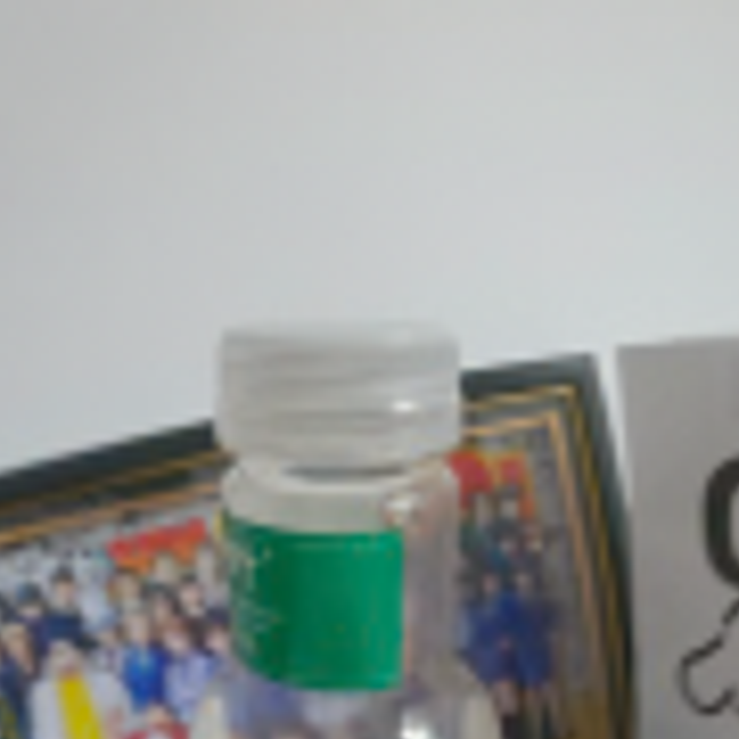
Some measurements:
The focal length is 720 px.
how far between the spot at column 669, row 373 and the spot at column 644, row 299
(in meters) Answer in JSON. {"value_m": 0.275}
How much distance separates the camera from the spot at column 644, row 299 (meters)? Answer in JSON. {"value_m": 0.619}
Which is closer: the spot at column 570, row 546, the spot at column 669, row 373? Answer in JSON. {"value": "spot at column 669, row 373"}
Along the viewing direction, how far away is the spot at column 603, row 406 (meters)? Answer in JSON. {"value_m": 0.509}
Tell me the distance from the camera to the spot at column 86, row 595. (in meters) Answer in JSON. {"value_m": 0.437}
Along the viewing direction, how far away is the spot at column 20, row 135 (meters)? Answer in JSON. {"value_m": 0.513}
